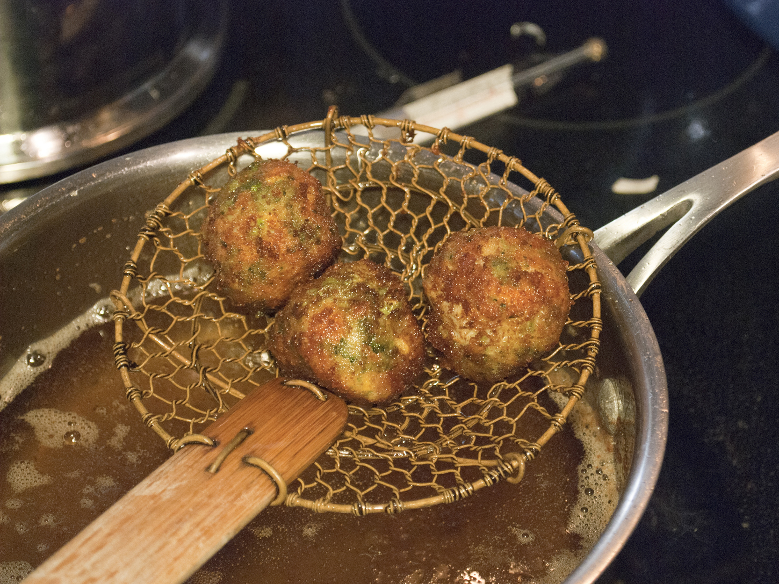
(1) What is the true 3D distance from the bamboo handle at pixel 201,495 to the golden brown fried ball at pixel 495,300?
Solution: 8.7 centimeters
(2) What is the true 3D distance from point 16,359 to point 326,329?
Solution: 11.1 centimeters
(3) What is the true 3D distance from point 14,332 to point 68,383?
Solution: 2.2 centimeters
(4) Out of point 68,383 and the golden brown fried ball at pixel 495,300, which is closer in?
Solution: The golden brown fried ball at pixel 495,300
